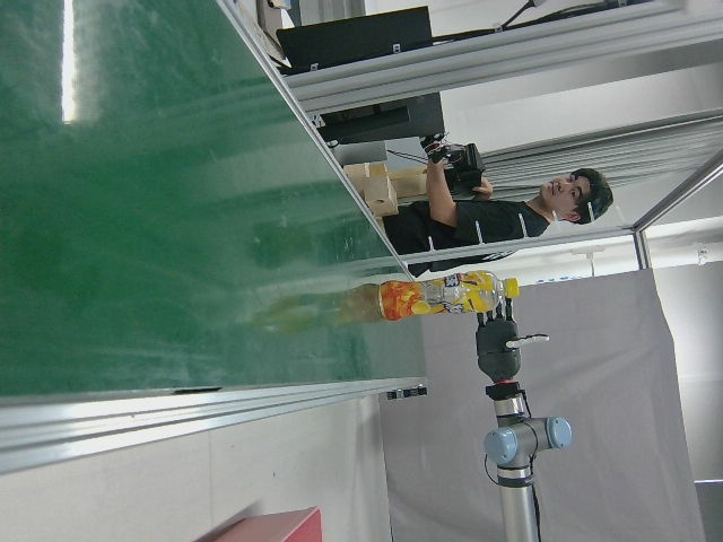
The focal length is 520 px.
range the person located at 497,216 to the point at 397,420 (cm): 82.1
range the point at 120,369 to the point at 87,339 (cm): 2.0
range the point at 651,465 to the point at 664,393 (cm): 21.7
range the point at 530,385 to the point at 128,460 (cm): 140.4
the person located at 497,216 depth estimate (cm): 192.7
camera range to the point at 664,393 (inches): 61.8
